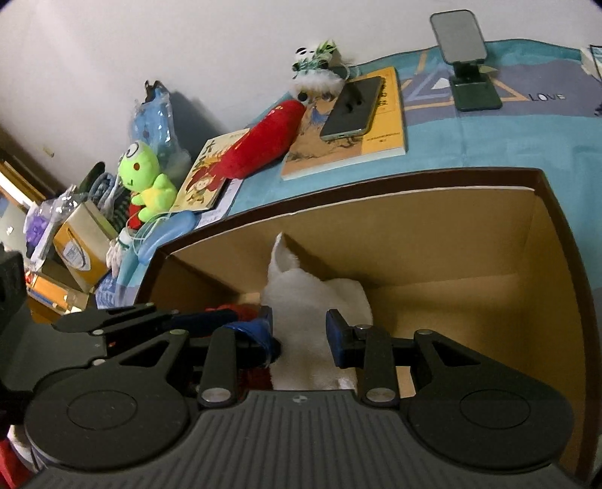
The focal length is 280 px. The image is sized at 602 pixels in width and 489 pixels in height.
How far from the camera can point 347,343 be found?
0.097 meters

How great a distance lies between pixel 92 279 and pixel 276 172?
1.991 feet

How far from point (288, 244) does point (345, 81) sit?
15.05 inches

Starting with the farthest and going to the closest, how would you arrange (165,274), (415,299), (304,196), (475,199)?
(165,274) → (415,299) → (304,196) → (475,199)

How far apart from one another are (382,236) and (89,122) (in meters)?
1.059

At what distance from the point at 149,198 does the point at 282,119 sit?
0.337 metres

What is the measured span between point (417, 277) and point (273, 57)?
0.489 meters

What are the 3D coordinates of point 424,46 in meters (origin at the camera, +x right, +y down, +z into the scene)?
(0.209, -0.341, 0.352)

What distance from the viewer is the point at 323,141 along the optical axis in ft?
1.243

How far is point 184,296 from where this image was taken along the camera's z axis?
26.4cm

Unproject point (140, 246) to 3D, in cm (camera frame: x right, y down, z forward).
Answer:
(-33.8, 0.1, 52.2)

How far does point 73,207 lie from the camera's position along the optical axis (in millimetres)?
545

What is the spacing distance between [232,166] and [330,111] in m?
0.187

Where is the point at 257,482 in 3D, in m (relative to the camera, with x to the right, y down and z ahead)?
(-0.008, 0.042, 0.036)

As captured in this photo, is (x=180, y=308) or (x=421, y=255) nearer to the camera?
(x=421, y=255)

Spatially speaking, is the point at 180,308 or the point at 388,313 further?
the point at 180,308

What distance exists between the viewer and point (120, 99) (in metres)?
0.608

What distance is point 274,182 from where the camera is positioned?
0.404 metres

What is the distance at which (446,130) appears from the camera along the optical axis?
286mm

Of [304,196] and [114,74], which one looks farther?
[114,74]

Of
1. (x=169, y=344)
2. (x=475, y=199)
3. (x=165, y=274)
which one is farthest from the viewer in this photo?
(x=165, y=274)

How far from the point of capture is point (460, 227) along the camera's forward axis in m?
0.157

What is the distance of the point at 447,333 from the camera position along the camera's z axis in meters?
0.182
